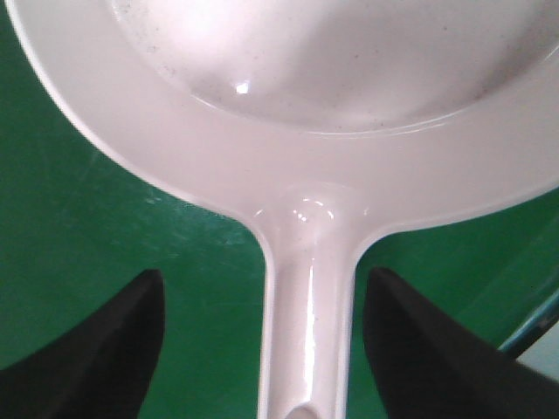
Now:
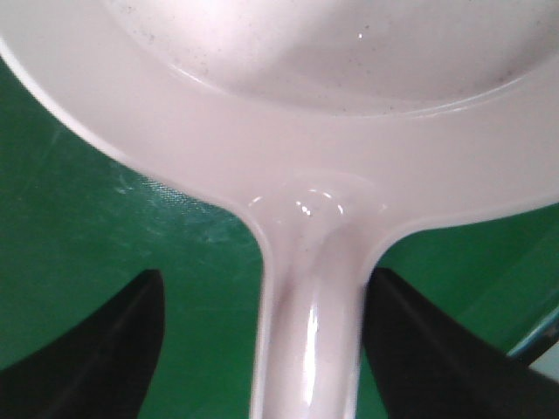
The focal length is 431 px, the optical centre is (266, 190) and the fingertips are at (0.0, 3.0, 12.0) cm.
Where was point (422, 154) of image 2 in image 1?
[405, 164]
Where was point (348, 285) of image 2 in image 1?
[337, 278]
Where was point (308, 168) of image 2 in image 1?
[306, 180]
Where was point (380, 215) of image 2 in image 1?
[364, 219]
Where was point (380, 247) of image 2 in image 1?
[362, 246]
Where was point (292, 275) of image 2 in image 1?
[291, 269]
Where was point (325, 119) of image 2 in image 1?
[324, 135]
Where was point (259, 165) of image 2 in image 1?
[264, 178]
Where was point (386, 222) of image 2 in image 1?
[369, 225]
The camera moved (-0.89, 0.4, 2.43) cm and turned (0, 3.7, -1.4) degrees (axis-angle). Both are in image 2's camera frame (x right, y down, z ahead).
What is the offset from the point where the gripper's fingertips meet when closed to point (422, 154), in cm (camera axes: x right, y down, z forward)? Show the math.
In image 1: (405, 164)
Lens distortion: small
Corrected for the turn = (405, 164) rotated by (0, -3.7, 1.4) degrees = (375, 167)
Disparity in x = 375 − 422 = -47 px
Pixels from centre = 375 − 266 = 109 px
Depth = (focal length × move right − pixels from centre × move ahead) / disparity = (431 × (-0.89) − 109 × 2.43) / (-47) = (-383.59 − 264.87) / (-47) = -648.46 / (-47) = 13.8 cm
Right of the camera = (x − centre x) × depth / focal length = (422 − 266) × 13.8 / 431 = 5.0 cm
Down from the camera = (y − centre y) × depth / focal length = (154 − 190) × 13.8 / 431 = -1.2 cm
Offset = (right, down, depth) − fingertips = (5.0, -1.2, 13.8) − (0.0, 3.0, 12.0) = (5.0, -4.2, 1.8) cm
If I closed now, would that point be between the fingertips? no
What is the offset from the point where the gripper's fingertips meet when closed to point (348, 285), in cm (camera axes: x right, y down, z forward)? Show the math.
In image 1: (337, 278)
Lens distortion: small
Corrected for the turn = (337, 278) rotated by (0, -3.7, 1.4) degrees = (307, 279)
Disparity in x = 307 − 348 = -41 px
Pixels from centre = 307 − 266 = 41 px
Depth = (focal length × move right − pixels from centre × move ahead) / disparity = (431 × (-0.89) − 41 × 2.43) / (-41) = (-383.59 − 99.63) / (-41) = -483.22 / (-41) = 11.8 cm
Right of the camera = (x − centre x) × depth / focal length = (348 − 266) × 11.8 / 431 = 2.2 cm
Down from the camera = (y − centre y) × depth / focal length = (285 − 190) × 11.8 / 431 = 2.6 cm
Offset = (right, down, depth) − fingertips = (2.2, 2.6, 11.8) − (0.0, 3.0, 12.0) = (2.2, -0.4, -0.2) cm
If I closed now, would that point be between the fingertips? maybe
